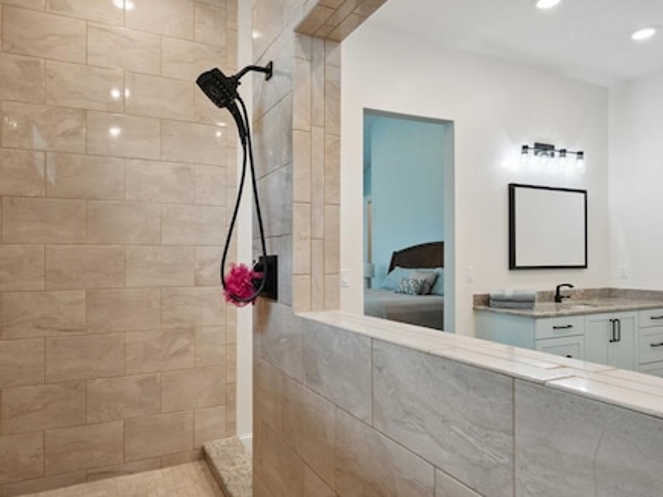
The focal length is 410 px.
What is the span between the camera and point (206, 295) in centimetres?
266

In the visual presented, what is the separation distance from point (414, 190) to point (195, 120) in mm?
2918

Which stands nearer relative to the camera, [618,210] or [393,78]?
[393,78]

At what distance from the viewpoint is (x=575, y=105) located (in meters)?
4.23

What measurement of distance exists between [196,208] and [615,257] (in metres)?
4.01

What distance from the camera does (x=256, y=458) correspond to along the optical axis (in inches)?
72.1

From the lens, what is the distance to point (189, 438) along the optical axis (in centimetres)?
255

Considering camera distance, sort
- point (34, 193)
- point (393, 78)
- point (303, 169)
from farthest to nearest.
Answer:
point (393, 78) > point (34, 193) > point (303, 169)

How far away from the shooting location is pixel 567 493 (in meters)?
0.63

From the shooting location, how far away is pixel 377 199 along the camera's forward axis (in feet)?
19.0

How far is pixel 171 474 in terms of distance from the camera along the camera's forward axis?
2.41 metres

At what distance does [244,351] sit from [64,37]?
2.21 meters

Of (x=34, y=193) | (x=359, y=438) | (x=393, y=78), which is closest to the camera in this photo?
(x=359, y=438)

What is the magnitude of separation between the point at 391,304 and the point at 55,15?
9.99 ft

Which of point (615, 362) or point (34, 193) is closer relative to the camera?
point (34, 193)

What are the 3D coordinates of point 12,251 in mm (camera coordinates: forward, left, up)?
(2155, 1799, -18)

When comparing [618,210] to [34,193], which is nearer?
[34,193]

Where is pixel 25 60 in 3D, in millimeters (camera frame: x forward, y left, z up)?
(2223, 1739, 1063)

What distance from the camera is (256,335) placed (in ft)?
6.15

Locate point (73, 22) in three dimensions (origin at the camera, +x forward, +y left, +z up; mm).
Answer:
(2355, 1527, 1329)

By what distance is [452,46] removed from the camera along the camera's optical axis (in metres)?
3.54

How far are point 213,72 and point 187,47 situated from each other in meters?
1.24

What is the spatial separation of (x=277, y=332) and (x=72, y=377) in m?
1.53
